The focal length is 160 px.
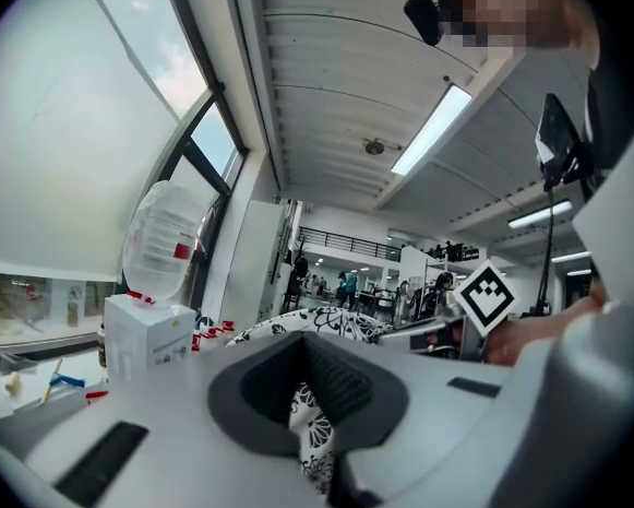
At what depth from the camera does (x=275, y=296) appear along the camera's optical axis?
2347 mm

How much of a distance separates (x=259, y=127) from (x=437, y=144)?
1.87m

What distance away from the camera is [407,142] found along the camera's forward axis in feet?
5.37

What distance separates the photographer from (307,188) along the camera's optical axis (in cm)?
307.5

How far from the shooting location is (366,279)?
4.99 meters

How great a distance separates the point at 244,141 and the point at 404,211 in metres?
3.13

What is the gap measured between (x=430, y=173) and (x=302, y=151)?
1901 mm

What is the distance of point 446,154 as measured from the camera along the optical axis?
160.1 cm

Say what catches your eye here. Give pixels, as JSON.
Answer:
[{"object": "printed fabric", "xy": [313, 436]}]

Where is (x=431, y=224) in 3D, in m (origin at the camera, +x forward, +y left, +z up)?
(3.208, -2.511, 0.635)

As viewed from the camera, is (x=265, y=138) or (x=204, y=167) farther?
(x=265, y=138)

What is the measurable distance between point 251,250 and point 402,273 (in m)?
4.50

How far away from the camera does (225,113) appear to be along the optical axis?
47.64 inches

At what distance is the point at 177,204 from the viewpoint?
1.530 feet

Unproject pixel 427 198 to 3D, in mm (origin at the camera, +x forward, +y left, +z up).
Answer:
(2625, -2010, 999)

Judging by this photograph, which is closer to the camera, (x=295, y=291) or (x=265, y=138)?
(x=265, y=138)

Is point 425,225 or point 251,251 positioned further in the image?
point 425,225

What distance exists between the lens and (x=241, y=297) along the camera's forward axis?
1.58 meters
